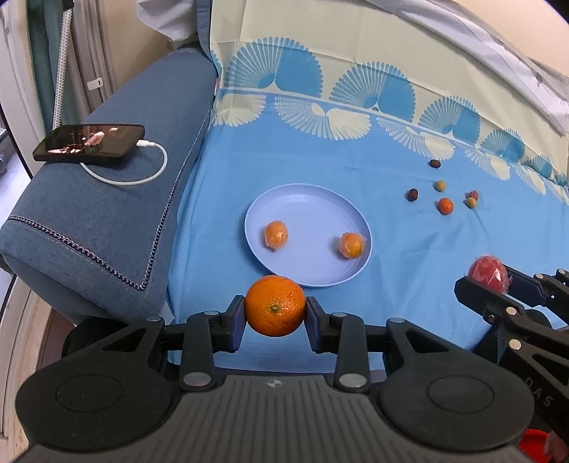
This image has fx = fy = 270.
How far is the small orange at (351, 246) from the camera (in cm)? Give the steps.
Actual size ≈ 3.9 cm
Opposite edges: (351, 232), (351, 258)
Size in pixels = 258 − 232 = 26 px
Depth = focal length × actual size / size in pixels = 270 × 3.9 / 26 = 40.5 cm
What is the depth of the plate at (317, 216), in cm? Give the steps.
Actual size ≈ 20.1 cm
Opposite edges: (248, 208), (367, 261)
Size in pixels = √((367 − 248)² + (261 − 208)²) = 130 px
Depth = focal length × actual size / size in pixels = 270 × 20.1 / 130 = 41.7 cm
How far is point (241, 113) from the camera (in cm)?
63.8
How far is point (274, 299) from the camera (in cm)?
13.6
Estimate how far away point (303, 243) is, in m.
0.409
